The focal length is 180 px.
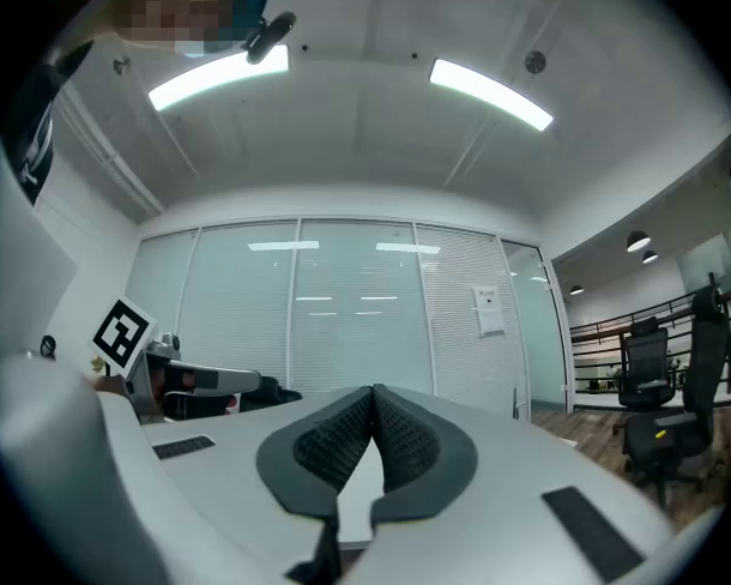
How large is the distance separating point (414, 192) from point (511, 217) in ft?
5.076

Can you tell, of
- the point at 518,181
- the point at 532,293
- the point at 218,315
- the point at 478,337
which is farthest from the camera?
the point at 518,181

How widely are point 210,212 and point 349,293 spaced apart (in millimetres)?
1841

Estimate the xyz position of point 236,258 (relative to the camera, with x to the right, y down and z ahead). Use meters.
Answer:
(-1.194, -0.316, 1.475)

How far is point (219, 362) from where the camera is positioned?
1.215 meters

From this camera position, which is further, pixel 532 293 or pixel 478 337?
pixel 532 293

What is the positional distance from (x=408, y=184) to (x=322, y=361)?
211.0 cm

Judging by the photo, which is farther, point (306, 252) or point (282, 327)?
point (306, 252)

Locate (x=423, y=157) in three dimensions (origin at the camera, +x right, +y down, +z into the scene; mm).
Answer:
(809, -1917, 2153)

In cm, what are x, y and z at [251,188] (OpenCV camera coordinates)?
(-129.7, -116.7, 170.1)

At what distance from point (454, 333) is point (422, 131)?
2.444m

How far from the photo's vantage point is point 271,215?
64.26 inches

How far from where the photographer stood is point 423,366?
54.04 inches

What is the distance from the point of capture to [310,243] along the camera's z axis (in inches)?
62.33

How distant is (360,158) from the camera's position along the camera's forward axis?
196.7cm

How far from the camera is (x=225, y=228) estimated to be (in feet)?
5.084

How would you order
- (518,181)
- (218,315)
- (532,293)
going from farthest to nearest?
(518,181) > (532,293) > (218,315)

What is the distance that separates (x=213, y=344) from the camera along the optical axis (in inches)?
49.12

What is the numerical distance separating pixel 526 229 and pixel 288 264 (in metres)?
3.186

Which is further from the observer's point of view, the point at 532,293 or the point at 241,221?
the point at 532,293

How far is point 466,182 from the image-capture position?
2139 millimetres

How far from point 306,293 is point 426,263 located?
1.120 meters

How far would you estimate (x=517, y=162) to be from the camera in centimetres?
193.9
